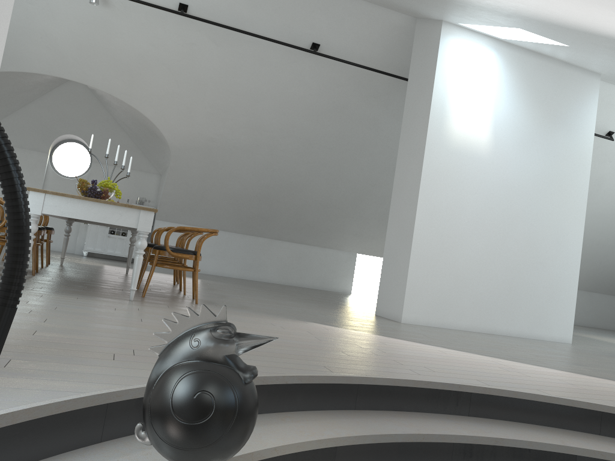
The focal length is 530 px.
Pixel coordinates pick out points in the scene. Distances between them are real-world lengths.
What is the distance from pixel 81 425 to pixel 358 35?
6.84 meters

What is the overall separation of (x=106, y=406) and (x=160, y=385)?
51cm

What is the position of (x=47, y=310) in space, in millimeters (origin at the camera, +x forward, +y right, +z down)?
(3376, -1647, 606)

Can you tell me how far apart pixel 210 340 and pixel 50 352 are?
3.82 ft

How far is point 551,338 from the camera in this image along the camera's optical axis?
23.5ft

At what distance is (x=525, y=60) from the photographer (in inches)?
282

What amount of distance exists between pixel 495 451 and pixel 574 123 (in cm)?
601

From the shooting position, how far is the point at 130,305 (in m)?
4.21

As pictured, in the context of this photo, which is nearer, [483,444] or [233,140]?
[483,444]

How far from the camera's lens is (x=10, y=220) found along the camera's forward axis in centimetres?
46

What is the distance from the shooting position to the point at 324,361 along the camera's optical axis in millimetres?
3089

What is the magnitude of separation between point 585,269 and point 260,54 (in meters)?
9.96

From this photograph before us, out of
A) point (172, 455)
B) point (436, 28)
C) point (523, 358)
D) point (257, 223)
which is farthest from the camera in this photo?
point (257, 223)

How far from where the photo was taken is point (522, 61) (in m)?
7.14

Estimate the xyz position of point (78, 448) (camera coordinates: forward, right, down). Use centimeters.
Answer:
(176, -76, 78)

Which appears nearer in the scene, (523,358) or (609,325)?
(523,358)

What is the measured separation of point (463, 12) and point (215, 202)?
19.8 ft

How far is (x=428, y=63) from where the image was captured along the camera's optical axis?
690 centimetres

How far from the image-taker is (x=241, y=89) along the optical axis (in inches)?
321

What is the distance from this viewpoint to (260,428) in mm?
2250

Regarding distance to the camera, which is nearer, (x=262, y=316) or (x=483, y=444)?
(x=483, y=444)

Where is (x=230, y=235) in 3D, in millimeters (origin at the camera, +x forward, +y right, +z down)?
(10901, -1580, 432)

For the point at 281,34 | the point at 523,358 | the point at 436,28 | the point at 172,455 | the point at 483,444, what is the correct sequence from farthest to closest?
the point at 281,34, the point at 436,28, the point at 523,358, the point at 483,444, the point at 172,455
